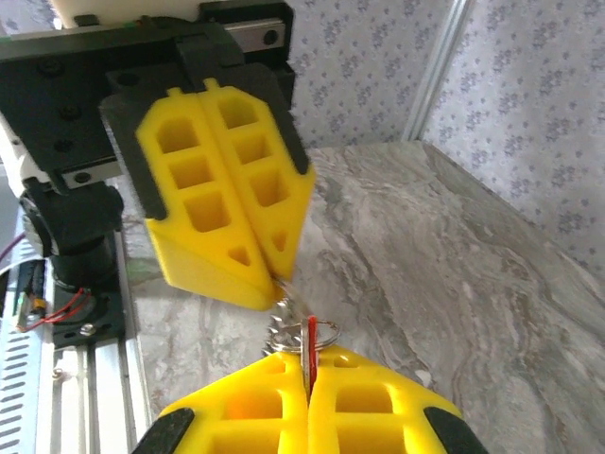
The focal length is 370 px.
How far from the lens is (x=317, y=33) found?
0.710 meters

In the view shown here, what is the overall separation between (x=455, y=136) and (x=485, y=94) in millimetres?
118

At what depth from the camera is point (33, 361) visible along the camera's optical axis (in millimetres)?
374

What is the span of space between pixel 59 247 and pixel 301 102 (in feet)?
1.865

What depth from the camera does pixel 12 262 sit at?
46.2 centimetres

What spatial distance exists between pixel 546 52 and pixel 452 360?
0.594m

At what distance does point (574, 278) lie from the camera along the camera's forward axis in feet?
1.994

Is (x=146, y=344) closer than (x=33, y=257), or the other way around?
(x=146, y=344)

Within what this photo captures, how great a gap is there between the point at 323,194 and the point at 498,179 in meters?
0.402

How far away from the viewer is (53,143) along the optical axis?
12.0cm

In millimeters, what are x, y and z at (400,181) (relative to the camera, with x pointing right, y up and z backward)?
(200, 96, -765)

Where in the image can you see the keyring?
(280, 319)

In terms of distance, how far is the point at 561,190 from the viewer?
0.680 m

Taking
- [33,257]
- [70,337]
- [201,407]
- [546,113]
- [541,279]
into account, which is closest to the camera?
[201,407]

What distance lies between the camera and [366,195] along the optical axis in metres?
0.703

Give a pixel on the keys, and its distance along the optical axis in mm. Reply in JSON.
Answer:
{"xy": [310, 341], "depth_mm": 85}

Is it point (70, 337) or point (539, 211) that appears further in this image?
point (539, 211)

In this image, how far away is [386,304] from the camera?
0.504 metres

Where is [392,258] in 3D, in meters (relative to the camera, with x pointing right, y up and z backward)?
(0.139, -0.049, -0.576)
